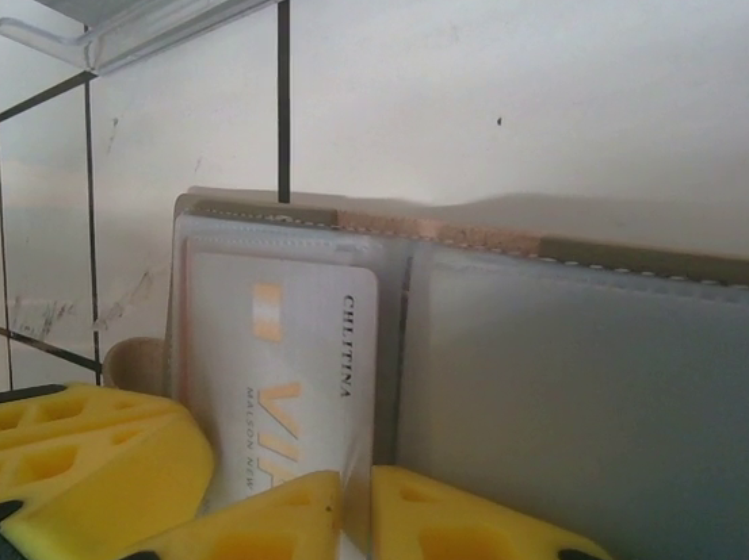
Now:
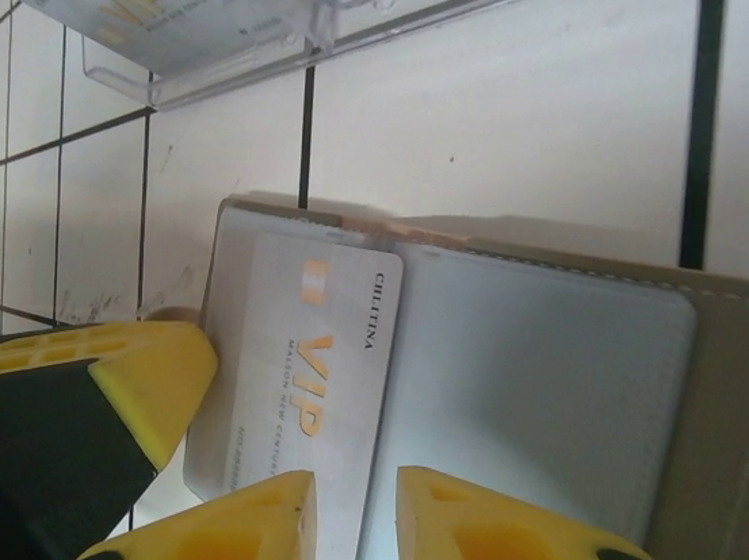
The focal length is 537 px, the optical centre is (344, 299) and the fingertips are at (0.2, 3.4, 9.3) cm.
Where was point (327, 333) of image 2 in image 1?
[291, 378]
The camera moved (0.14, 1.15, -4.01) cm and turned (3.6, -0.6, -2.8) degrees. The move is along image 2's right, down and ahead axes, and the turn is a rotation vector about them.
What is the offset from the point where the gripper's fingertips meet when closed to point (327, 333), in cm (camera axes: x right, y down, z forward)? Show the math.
In image 1: (291, 378)
Lens distortion: small
With the camera's turn undone = (291, 378) rotated by (-3.6, 0.6, 2.8) degrees = (291, 410)
Parallax in y = 410 - 333 = 77 px
Pixels from centre = 410 - 299 = 111 px
Depth = (focal length * move down - pixels from centre * move ahead) / parallax = (537 * 1.15 - 111 * (-4.01)) / 77 = (617.55 - (-445.11)) / 77 = 1062.66 / 77 = 13.8 cm
Right of the camera = (x - centre x) * depth / focal length = (327 - 344) * 13.8 / 537 = -0.4 cm
Down from the camera = (y - centre y) * depth / focal length = (333 - 299) * 13.8 / 537 = 0.9 cm
From the fingertips = (right, down, depth) - fingertips = (-0.4, 0.9, 13.8) - (0.2, 3.4, 9.3) = (-0.6, -2.5, 4.5) cm
Would closing now pinch that exact spot? no
